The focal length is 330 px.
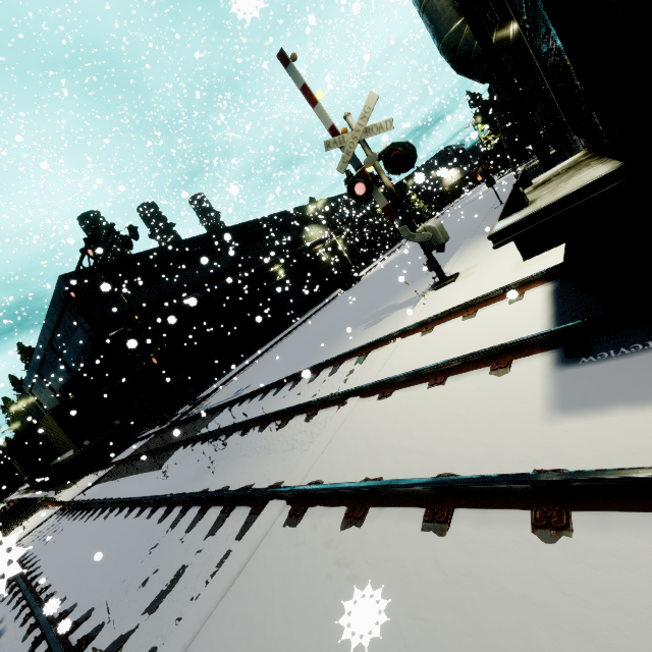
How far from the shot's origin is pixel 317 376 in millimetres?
8523

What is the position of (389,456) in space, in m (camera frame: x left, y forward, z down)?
(-0.67, 3.41, 1.37)

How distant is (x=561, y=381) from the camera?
2910 millimetres

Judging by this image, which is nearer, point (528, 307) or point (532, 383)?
point (532, 383)

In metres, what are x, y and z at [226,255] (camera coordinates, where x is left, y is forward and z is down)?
(9.03, 29.64, -6.44)

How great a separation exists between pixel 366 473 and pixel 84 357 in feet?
74.7

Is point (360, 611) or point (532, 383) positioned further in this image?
point (532, 383)

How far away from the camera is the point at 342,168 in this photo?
29.3 feet

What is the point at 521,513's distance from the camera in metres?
2.07

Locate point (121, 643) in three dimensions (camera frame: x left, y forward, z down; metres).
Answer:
(2.08, 3.32, 3.23)

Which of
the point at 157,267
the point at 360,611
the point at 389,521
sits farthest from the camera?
the point at 157,267

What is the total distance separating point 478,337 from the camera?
4.71 meters

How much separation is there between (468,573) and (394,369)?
145 inches

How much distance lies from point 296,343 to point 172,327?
1101 centimetres

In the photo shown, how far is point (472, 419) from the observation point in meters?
3.17

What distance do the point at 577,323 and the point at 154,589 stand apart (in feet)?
18.5

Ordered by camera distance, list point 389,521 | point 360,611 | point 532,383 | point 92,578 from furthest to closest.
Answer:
1. point 92,578
2. point 532,383
3. point 389,521
4. point 360,611

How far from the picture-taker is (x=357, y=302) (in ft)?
63.8

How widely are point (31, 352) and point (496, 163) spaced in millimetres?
74604

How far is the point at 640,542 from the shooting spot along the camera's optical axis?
1605 millimetres

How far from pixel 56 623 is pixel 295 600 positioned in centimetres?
454

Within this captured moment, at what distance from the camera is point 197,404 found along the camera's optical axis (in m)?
19.1
